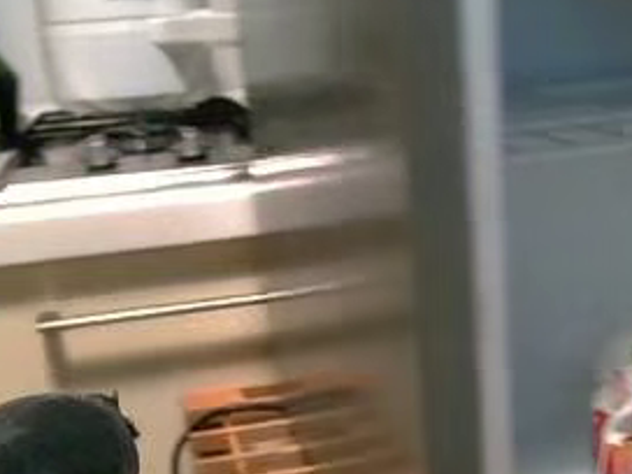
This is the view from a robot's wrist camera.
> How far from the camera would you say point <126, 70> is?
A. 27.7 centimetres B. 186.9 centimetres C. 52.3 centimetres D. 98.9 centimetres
D.
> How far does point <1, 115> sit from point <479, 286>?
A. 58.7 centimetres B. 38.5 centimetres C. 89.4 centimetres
C.
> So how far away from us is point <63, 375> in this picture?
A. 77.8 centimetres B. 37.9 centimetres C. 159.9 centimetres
A.
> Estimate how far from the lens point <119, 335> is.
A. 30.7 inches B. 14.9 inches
A.
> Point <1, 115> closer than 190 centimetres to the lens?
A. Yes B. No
A.
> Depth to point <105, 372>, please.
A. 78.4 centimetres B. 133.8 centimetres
A.
